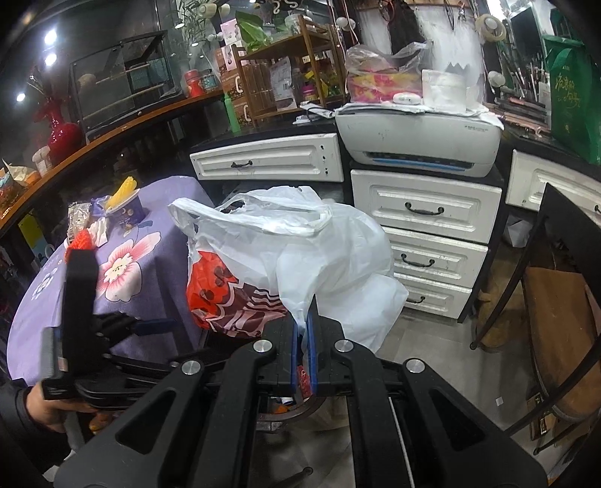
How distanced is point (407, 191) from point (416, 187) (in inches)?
1.21

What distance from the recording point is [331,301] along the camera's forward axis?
0.376 ft

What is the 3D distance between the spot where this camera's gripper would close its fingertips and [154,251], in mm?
262

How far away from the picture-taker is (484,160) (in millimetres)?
372

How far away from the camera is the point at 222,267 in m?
0.12

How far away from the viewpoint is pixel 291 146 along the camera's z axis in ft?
2.20

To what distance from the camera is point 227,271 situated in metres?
0.12

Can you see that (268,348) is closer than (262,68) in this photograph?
Yes

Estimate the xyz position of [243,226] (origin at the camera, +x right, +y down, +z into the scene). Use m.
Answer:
(-0.030, -0.009, 0.120)

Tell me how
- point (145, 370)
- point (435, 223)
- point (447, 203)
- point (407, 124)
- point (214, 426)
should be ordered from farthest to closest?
1. point (435, 223)
2. point (447, 203)
3. point (407, 124)
4. point (145, 370)
5. point (214, 426)

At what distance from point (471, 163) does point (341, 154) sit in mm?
356

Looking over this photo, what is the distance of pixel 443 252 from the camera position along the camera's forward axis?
595 millimetres

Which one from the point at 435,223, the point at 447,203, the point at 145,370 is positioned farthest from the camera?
the point at 435,223

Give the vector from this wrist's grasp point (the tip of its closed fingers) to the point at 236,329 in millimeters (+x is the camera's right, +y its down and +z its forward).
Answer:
(-40, 17, 1)

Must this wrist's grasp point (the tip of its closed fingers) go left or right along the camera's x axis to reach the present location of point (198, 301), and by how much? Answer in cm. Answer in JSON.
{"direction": "left", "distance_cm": 6.4}

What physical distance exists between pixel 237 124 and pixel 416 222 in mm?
857

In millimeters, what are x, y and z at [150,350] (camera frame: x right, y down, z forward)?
(-207, 148, 243)

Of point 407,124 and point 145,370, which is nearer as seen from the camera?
point 145,370

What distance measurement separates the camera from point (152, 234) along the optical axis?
32.8 cm

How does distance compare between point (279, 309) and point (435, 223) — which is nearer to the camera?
point (279, 309)

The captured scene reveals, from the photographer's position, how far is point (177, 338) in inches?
12.07

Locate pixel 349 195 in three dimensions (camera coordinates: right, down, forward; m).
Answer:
(0.149, -0.147, 0.689)

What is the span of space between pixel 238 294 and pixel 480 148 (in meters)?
0.54

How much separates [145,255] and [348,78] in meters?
0.66

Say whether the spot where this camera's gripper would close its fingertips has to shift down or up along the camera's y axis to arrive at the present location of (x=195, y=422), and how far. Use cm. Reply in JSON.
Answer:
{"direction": "down", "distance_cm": 1.7}

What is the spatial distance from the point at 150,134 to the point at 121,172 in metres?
0.66

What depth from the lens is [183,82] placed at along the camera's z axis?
93.1 cm
